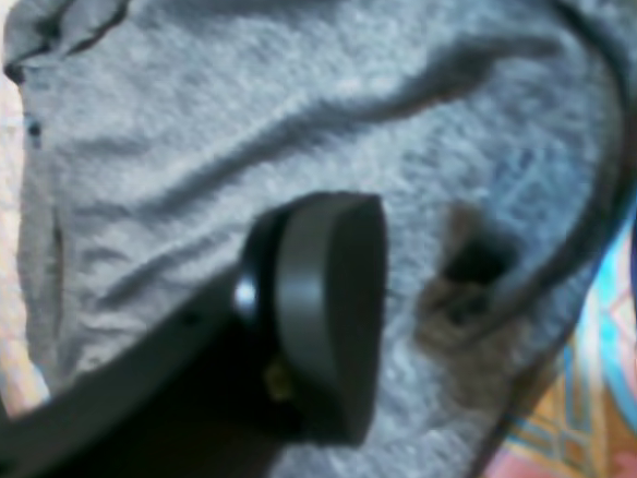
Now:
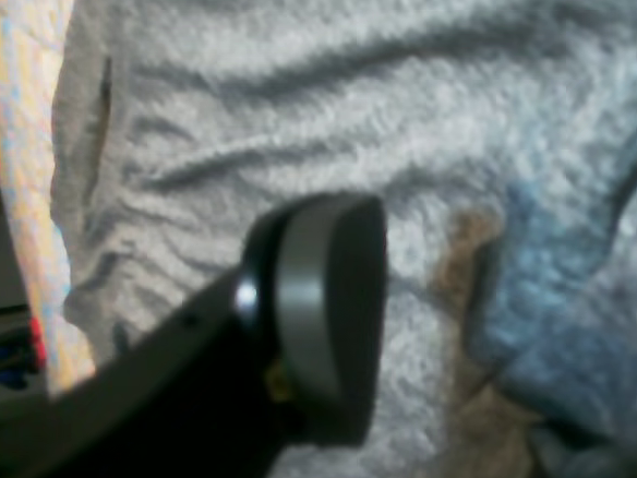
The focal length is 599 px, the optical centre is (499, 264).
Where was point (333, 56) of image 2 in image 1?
[198, 175]
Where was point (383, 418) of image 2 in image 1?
hidden
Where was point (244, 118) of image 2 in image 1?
[161, 232]
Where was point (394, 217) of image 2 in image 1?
hidden
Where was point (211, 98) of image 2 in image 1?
[135, 223]
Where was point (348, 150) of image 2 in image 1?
[226, 238]
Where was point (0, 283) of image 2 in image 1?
out of view
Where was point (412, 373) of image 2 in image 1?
hidden
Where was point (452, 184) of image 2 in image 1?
hidden
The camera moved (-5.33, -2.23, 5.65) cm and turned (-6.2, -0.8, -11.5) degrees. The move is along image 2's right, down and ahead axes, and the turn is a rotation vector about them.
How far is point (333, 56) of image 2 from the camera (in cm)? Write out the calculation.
Match in image 1: (198, 175)
Lens distortion: small
Corrected for the turn = (198, 175) rotated by (6.2, 0.8, 11.5) degrees = (231, 49)
Shift in x = 231 − 333 = -102 px
Pixels from centre = 231 − 499 = -268 px
Depth = (focal length × move right − pixels from centre × move ahead) / shift = (599 × (-5.33) − (-268) × 5.65) / (-102) = (-3192.67 − (-1514.2)) / (-102) = -1678.47 / (-102) = 16.5 cm
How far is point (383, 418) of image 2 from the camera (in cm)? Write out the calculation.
Match in image 1: hidden, so can't triangulate
Depth by eye ≈ 17.6 cm
